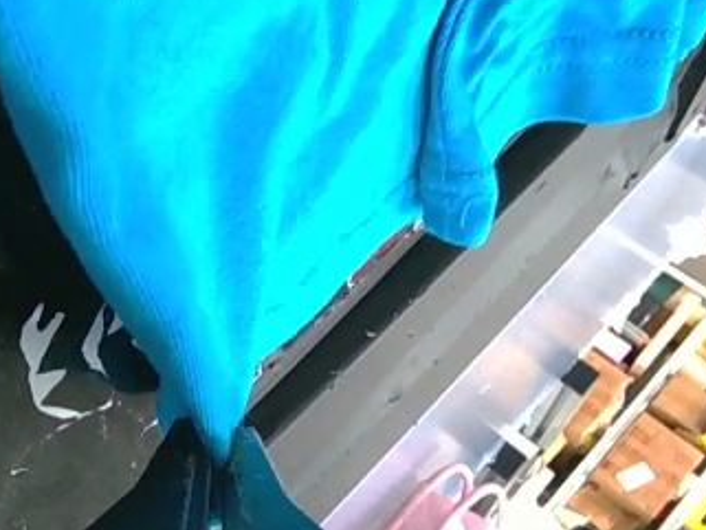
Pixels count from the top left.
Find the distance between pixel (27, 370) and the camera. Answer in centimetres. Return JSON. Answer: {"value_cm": 12.5}
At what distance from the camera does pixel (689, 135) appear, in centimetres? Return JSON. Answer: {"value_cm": 47.4}
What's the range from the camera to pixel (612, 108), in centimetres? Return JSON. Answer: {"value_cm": 20.9}
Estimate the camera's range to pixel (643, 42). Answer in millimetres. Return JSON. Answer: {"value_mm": 199}
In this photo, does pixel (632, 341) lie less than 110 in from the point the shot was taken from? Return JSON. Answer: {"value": false}
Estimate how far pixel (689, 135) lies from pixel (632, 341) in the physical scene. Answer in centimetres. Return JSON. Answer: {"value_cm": 364.6}
